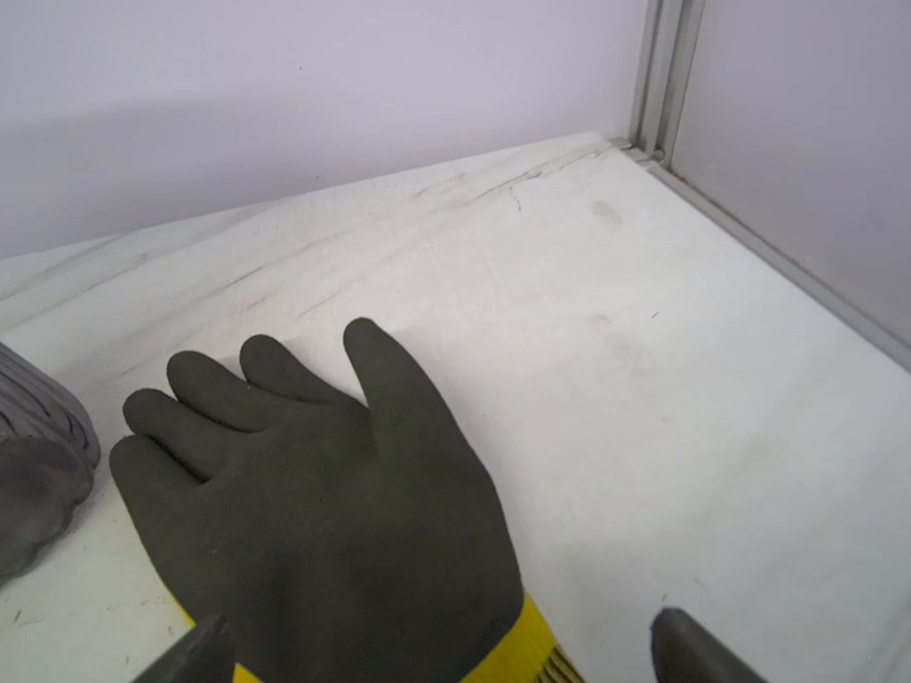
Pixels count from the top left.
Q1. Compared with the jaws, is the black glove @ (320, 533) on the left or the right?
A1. left

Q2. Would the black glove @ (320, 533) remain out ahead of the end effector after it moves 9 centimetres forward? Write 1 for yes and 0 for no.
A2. 0

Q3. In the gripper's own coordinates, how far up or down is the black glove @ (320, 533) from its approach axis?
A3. down: 2.3 centimetres

